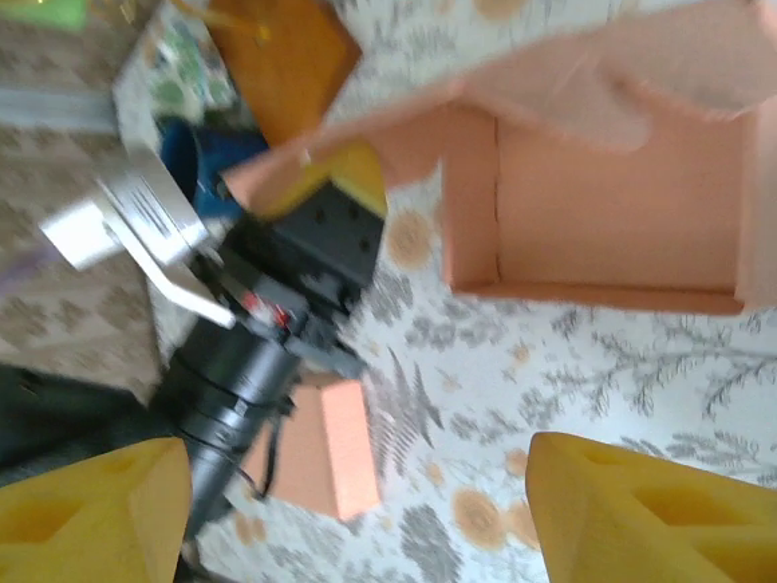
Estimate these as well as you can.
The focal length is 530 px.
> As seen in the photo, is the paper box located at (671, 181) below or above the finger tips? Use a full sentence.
The paper box located at (671, 181) appears above the finger tips in the photo.
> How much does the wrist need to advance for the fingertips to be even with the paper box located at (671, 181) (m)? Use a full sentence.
Depth-wise, along the approach, the paper box located at (671, 181) lies in front of the fingers by 0.161 metres.
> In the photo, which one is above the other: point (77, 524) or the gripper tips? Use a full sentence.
The gripper tips appear above point (77, 524) in the photo.
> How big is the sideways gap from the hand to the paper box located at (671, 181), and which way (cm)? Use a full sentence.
In the left-right direction, the paper box located at (671, 181) is displaced from the claw by 14.7 centimetres to the right.
